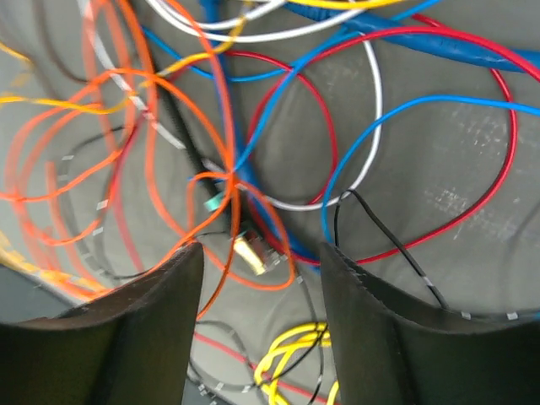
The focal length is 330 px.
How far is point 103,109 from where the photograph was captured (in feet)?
0.56

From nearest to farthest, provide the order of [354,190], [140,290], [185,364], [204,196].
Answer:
1. [140,290]
2. [185,364]
3. [354,190]
4. [204,196]

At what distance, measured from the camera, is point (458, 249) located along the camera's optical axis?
134mm

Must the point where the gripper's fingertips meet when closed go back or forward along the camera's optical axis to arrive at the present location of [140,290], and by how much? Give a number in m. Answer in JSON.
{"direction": "back", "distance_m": 0.059}

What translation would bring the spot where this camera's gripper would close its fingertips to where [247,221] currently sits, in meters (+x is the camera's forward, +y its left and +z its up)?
(0.006, 0.007, 0.013)

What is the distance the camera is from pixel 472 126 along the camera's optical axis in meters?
0.12

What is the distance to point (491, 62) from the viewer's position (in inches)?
4.10

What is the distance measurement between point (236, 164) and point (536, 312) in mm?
137

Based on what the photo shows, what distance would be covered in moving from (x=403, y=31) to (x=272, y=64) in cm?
5.0

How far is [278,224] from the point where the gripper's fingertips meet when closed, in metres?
0.01

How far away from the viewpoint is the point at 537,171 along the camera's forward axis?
0.12 meters

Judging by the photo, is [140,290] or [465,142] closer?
[140,290]

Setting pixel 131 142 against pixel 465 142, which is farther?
pixel 131 142

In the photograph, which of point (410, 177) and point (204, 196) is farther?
point (204, 196)

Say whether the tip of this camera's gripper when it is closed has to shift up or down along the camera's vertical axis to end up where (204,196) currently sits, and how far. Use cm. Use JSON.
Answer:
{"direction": "up", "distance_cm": 2.5}

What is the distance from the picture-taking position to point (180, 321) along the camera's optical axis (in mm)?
105

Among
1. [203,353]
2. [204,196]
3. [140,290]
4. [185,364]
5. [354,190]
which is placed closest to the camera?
[140,290]

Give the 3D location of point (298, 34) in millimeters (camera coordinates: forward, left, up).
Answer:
(115, -10, 60)

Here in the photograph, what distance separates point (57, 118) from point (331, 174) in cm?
15.4

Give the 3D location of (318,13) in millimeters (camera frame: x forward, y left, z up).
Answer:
(112, -17, 66)

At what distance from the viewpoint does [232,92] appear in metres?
0.14

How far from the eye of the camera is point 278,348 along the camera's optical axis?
0.18 metres

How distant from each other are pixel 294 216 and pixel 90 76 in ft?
0.41

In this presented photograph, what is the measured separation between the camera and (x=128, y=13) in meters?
0.14

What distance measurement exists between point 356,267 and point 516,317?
0.08 meters

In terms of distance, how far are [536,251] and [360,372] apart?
0.09 metres

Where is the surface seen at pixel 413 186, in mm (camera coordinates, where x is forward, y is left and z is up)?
(132, -58, 7)
